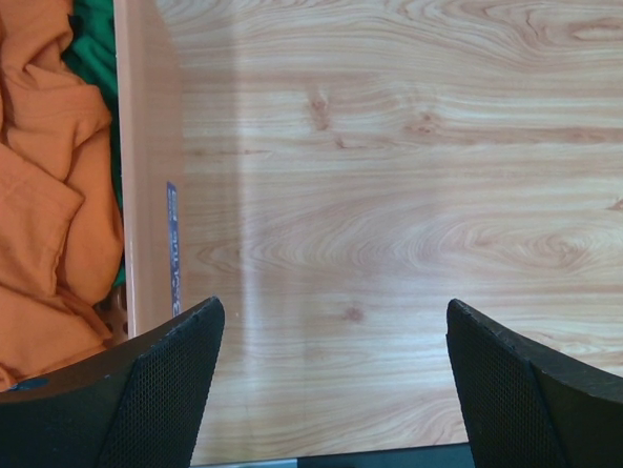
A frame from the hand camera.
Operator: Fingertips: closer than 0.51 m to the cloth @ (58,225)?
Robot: Yes.
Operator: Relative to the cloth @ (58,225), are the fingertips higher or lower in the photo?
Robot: Lower.
